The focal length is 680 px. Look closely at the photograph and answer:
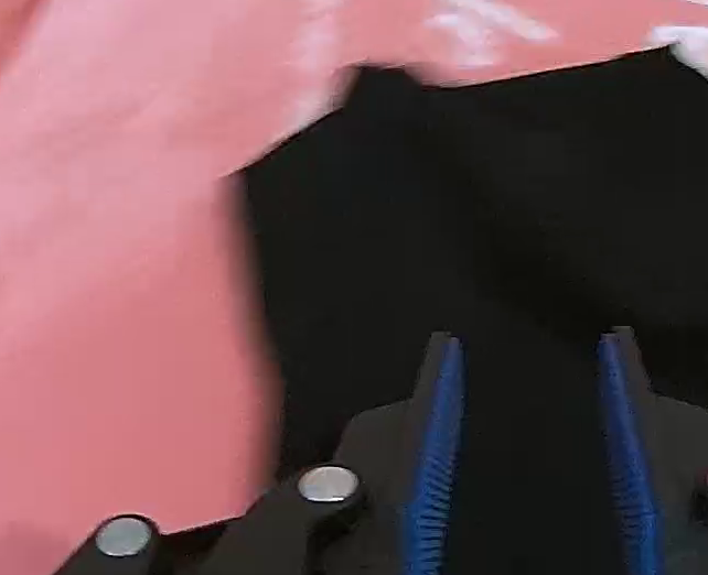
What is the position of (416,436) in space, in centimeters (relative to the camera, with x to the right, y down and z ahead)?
(0.8, 2.0, 9.2)

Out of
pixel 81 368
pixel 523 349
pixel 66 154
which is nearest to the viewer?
pixel 523 349

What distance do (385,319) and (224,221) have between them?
0.231ft

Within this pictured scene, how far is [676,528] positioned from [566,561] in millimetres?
131

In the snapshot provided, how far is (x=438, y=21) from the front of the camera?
0.252 m

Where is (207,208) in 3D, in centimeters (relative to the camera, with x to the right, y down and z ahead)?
(-5.3, -2.7, 24.0)

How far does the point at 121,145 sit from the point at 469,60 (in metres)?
0.141

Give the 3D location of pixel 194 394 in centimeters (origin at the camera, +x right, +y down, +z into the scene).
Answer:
(-5.4, 3.6, 22.2)

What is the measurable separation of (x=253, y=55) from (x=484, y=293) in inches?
5.31

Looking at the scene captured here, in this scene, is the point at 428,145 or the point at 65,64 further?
the point at 65,64

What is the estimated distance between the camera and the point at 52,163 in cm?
26.4

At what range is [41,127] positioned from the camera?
0.276 metres

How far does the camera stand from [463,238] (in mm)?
213

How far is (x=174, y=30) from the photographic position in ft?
0.901

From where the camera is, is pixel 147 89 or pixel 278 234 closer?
pixel 278 234

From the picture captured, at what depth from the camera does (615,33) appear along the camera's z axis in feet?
0.798

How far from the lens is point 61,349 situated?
23.5cm

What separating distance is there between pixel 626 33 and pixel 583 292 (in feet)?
0.381

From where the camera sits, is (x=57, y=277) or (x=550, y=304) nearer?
(x=550, y=304)

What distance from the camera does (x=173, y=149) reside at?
0.825ft

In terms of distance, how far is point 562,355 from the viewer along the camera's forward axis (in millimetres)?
201

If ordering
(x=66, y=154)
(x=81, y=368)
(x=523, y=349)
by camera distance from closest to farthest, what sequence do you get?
(x=523, y=349) → (x=81, y=368) → (x=66, y=154)

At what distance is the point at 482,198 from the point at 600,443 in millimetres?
86
